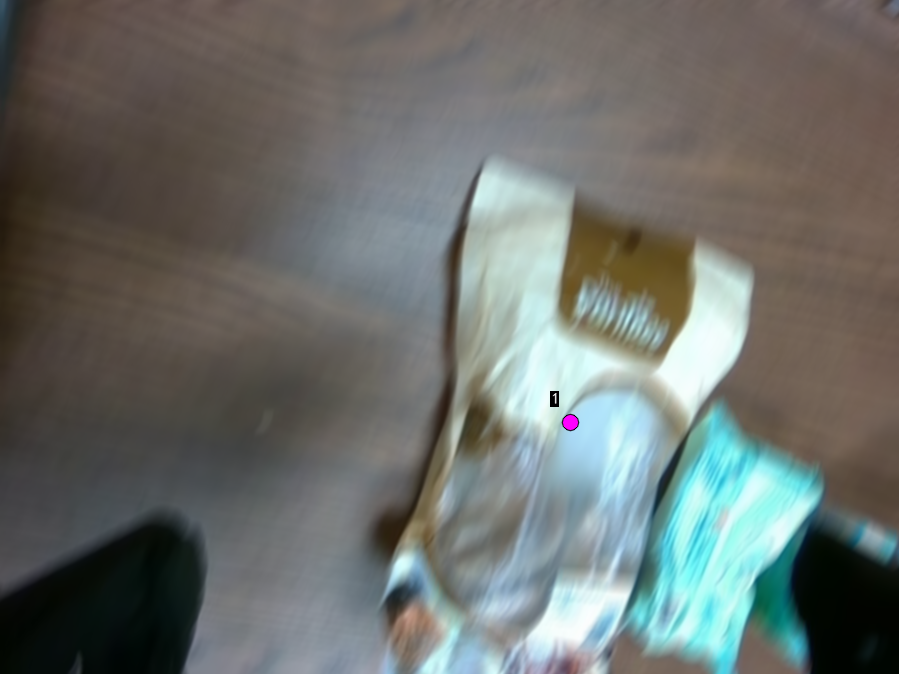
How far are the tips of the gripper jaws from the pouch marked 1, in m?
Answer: 0.17m.
